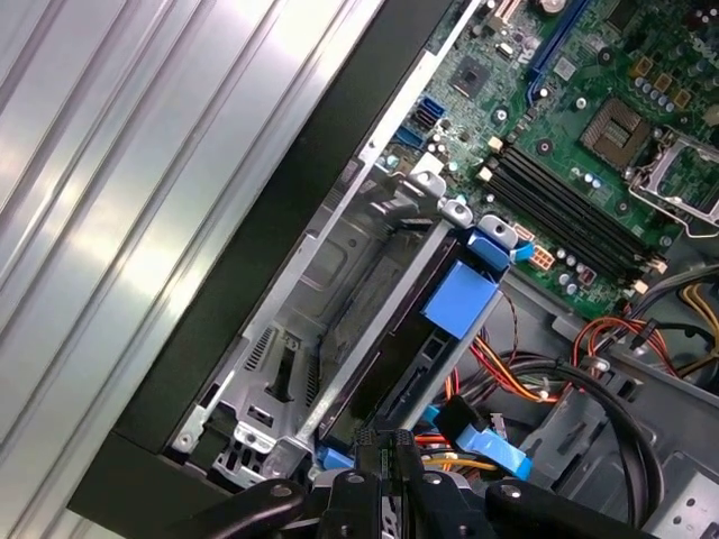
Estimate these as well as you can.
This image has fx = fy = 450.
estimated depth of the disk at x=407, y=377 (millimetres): 185
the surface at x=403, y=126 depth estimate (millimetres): 299
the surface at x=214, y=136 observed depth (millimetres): 313
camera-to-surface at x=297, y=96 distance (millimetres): 315
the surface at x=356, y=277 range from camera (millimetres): 329
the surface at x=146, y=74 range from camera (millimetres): 304
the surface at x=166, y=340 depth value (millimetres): 155
